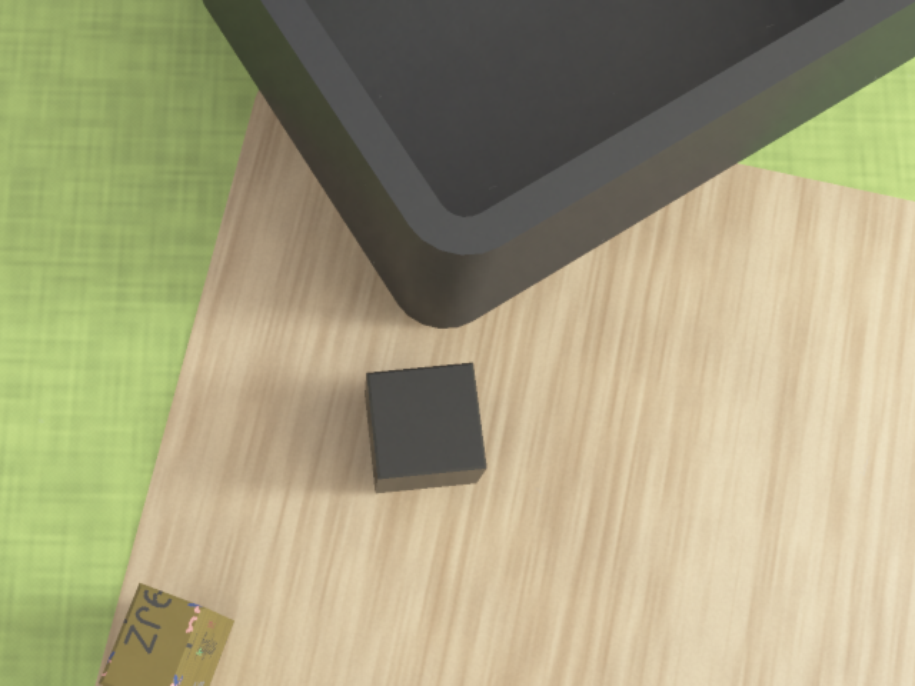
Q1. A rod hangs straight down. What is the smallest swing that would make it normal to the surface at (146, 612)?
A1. 0°

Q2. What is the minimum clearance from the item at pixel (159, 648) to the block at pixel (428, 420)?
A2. 45 mm

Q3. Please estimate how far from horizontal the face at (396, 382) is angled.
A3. 0°

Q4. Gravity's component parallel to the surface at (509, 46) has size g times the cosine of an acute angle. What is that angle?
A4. 90°

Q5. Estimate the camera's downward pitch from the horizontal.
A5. 75°

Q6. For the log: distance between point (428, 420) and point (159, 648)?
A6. 85 mm

